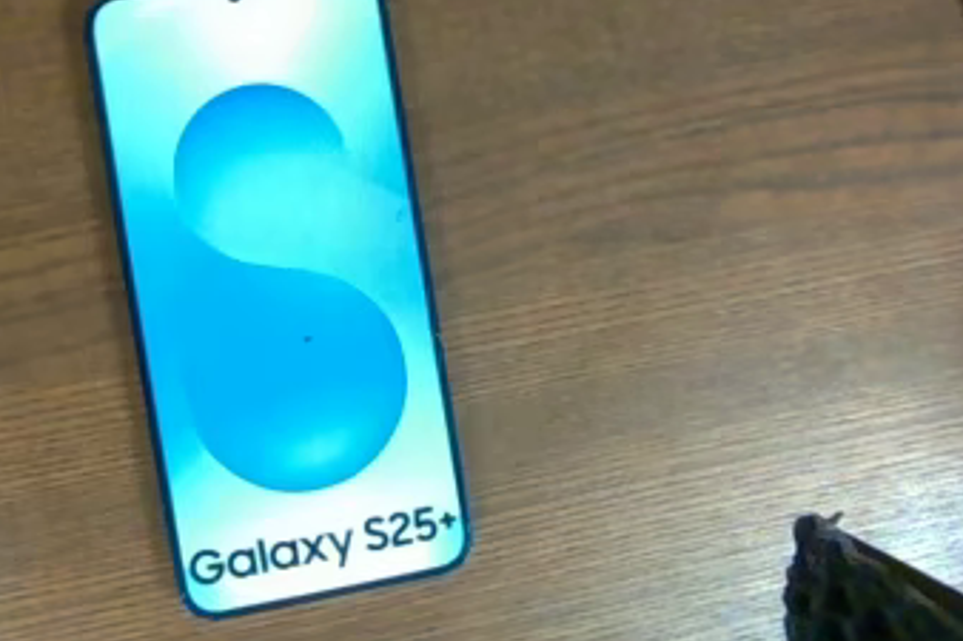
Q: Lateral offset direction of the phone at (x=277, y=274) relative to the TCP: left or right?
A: left
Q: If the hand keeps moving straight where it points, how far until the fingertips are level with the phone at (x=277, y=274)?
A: 5 in
